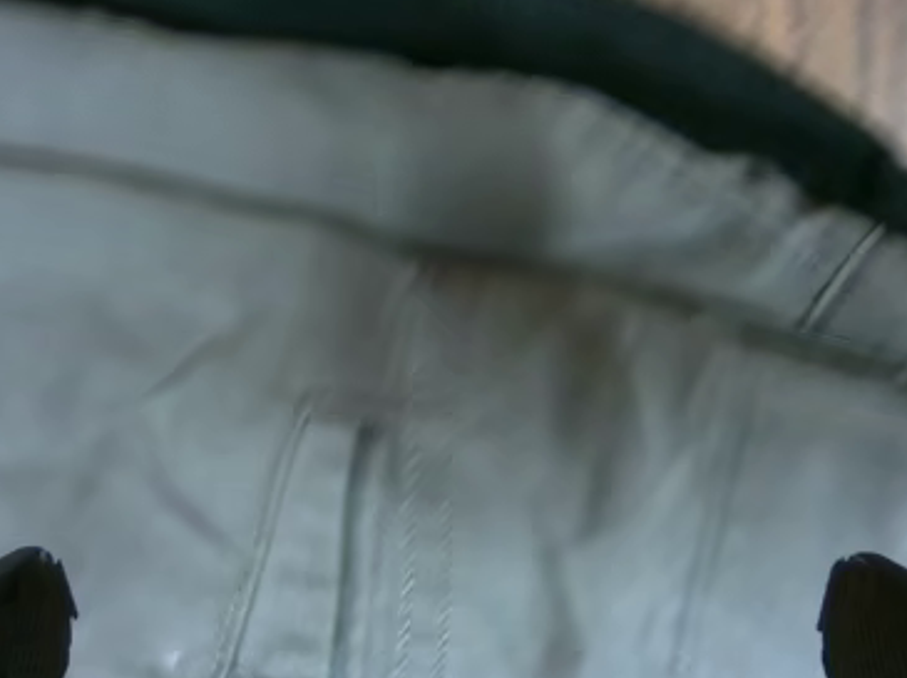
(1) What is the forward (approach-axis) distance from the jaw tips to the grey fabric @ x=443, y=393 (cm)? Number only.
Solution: 6.1
